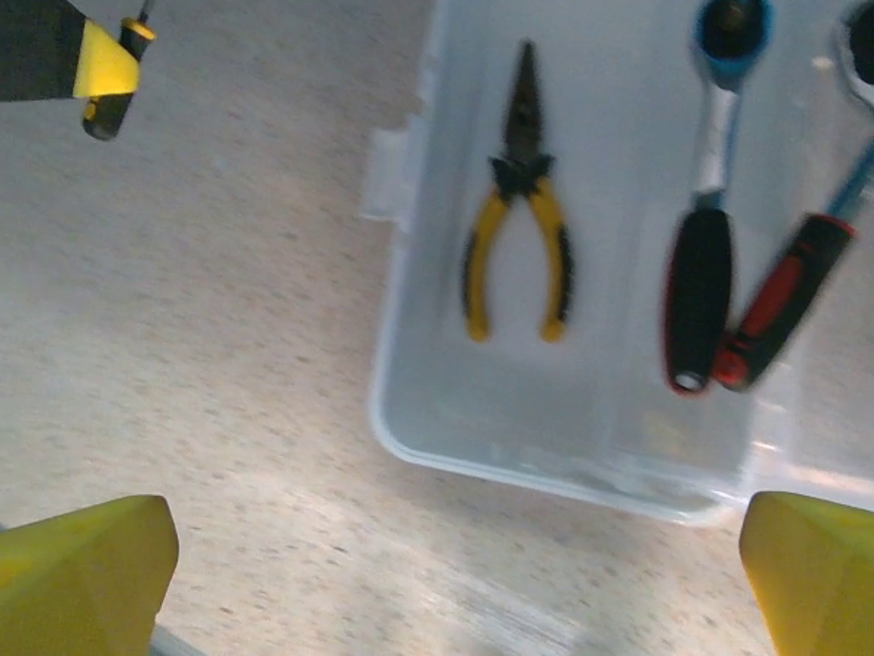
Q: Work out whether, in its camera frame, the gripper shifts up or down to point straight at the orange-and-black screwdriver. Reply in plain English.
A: Go up.
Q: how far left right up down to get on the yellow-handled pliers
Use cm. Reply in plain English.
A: Correction is 3.7cm right and 0.7cm up.
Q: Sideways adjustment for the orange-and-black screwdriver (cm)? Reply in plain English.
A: Roughly 16.9cm left.
